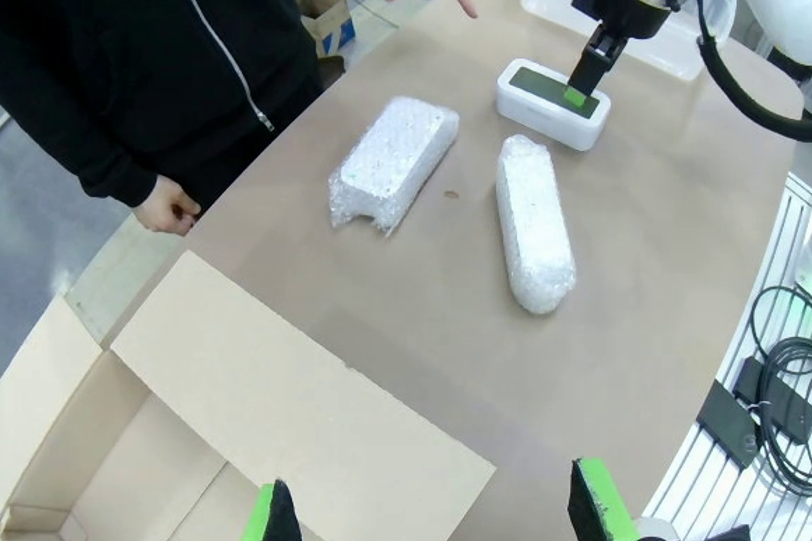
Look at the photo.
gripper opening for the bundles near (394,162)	8.5 centimeters
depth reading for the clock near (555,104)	53.3 centimeters
